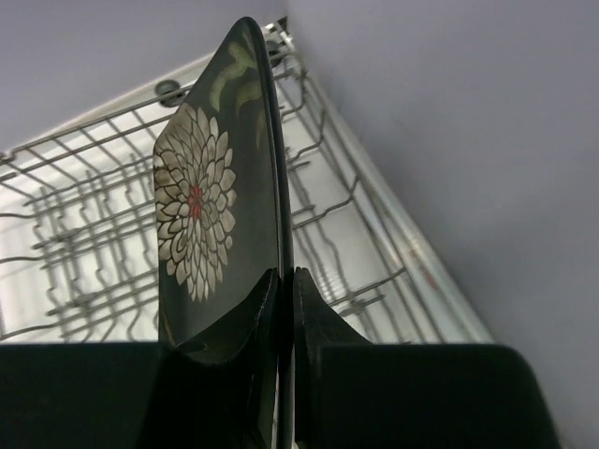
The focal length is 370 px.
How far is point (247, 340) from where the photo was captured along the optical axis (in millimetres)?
77

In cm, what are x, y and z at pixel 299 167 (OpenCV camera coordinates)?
(-0.3, -7.4, 46.6)

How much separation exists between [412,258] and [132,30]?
0.43m

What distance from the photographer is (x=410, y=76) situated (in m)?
0.34

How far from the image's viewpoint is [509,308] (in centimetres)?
35.7

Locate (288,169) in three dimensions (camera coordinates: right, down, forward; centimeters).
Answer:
(-1.6, -7.2, 46.3)

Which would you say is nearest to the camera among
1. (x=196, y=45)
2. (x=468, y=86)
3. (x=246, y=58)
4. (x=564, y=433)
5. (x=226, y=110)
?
(x=246, y=58)

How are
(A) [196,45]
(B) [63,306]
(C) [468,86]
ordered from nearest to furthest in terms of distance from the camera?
1. (C) [468,86]
2. (B) [63,306]
3. (A) [196,45]

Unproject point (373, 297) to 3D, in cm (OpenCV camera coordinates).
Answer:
(8.2, 8.0, 41.9)

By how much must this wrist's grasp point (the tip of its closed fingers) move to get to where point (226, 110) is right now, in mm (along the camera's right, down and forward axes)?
(-33, -78, 39)

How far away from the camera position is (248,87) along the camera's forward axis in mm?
169

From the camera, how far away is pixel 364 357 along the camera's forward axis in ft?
0.11

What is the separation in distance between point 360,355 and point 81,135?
0.55 meters

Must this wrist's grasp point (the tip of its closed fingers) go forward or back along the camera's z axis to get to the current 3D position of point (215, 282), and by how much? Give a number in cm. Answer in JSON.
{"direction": "forward", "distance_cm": 6.5}

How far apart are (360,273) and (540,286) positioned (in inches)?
7.09

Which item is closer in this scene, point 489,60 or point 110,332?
point 489,60

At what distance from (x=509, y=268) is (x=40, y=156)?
0.52 m

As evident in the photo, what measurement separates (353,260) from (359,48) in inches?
9.18

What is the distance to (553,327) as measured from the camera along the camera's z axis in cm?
31.2

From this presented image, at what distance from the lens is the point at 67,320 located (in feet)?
1.37

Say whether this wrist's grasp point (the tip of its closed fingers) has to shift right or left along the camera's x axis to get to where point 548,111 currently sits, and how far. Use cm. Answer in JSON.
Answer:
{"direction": "right", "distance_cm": 15.4}

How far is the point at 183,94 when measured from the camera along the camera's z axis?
0.41 meters

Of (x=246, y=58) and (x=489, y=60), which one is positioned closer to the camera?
(x=246, y=58)

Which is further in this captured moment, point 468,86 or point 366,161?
point 366,161

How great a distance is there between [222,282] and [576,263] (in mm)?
241

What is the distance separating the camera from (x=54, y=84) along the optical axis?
1.473ft

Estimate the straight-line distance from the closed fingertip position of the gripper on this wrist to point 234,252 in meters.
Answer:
0.05
